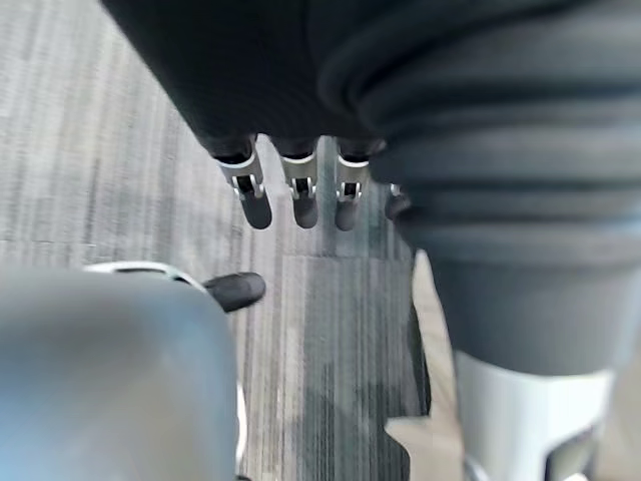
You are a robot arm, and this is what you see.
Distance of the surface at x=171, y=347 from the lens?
approximately 161 mm
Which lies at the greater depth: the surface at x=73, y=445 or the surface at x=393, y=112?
the surface at x=73, y=445
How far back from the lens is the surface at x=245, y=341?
approximately 560 mm
